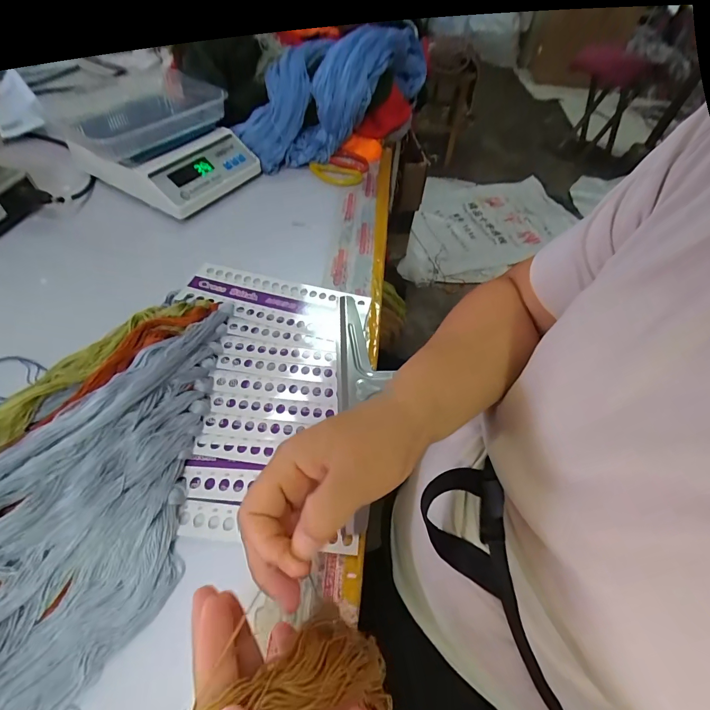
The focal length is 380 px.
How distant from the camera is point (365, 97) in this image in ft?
2.186

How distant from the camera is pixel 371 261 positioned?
57.1cm

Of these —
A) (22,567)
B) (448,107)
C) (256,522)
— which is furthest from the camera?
(448,107)

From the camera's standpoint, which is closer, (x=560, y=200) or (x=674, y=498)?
(x=674, y=498)

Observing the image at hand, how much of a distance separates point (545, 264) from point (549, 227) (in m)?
1.613

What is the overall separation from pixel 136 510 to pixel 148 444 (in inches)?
2.25

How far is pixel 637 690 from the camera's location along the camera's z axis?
16.9cm

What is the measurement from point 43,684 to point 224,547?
0.455 feet

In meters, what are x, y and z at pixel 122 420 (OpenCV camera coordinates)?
(-0.216, 0.061, 0.351)

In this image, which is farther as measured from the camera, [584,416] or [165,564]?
[165,564]

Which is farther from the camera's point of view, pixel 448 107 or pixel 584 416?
pixel 448 107

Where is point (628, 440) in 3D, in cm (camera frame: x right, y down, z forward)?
(13.6, 4.3, 18.7)

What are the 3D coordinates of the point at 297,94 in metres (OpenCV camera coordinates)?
(-0.099, -0.447, 0.649)

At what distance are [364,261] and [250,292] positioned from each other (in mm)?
177

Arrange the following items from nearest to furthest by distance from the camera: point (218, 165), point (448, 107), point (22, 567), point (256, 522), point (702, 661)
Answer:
point (702, 661) → point (256, 522) → point (22, 567) → point (218, 165) → point (448, 107)

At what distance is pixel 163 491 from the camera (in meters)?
0.335

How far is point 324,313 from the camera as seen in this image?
0.505 metres

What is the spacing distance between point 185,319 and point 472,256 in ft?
4.358

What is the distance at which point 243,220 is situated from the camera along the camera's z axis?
68.1 centimetres

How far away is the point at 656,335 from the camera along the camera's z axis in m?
0.190

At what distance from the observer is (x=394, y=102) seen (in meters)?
0.728

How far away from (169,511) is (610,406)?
343mm

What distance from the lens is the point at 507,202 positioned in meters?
1.711
